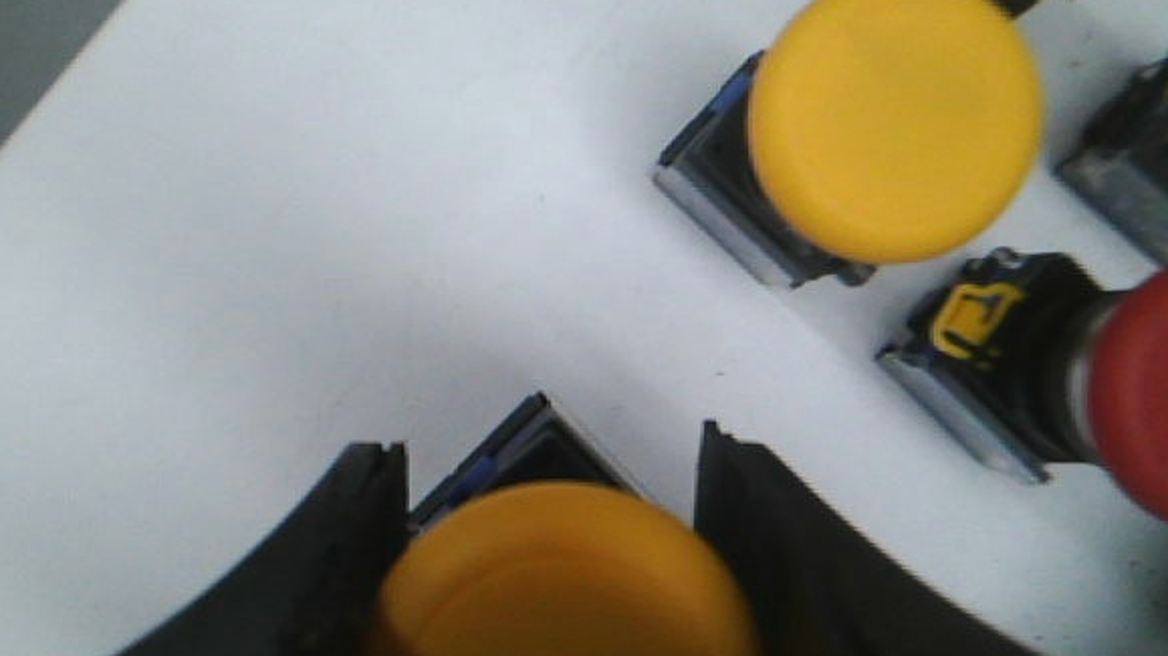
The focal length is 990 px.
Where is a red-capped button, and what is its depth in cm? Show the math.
Position in the image: (1140, 372)
Edges: (1139, 287), (1139, 503)
Size in pixels = 503 - 287 = 216 px
Physical size ≈ 2.9 cm
Depth = focal length * physical size / size in pixels = 990 * 2.9 / 216 = 13.3 cm
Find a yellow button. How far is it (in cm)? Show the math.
Position in the image: (894, 103)
Edges: (790, 223), (1001, 12)
Size in pixels = sqrt((1001 - 790)^2 + (223 - 12)^2) = 298 px
Physical size ≈ 3.8 cm
Depth = focal length * physical size / size in pixels = 990 * 3.8 / 298 = 12.6 cm
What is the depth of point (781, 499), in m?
0.106
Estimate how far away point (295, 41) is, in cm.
20.1
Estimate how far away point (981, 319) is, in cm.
17.0
